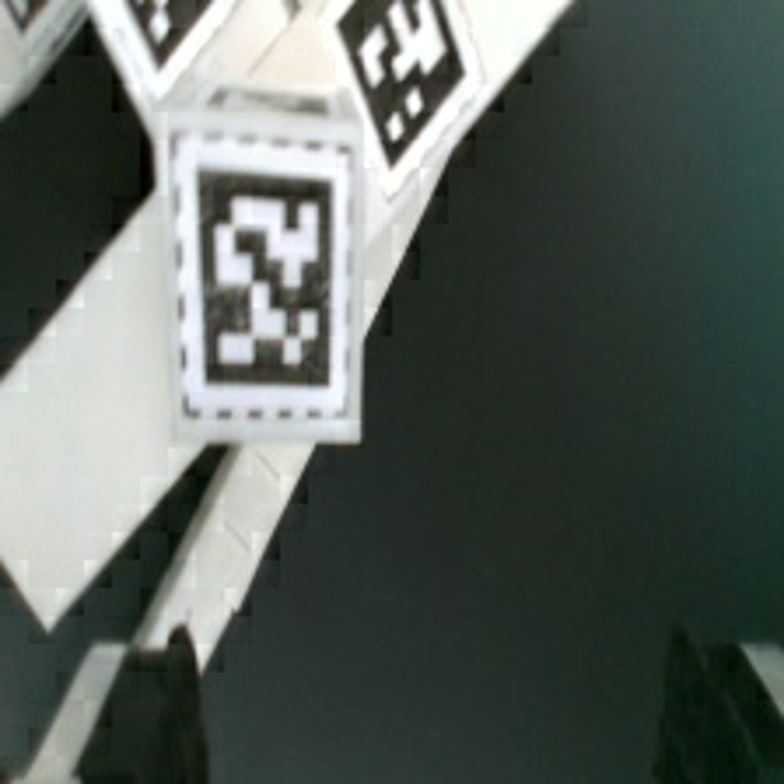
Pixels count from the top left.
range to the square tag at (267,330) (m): 0.090
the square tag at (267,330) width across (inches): 1.1
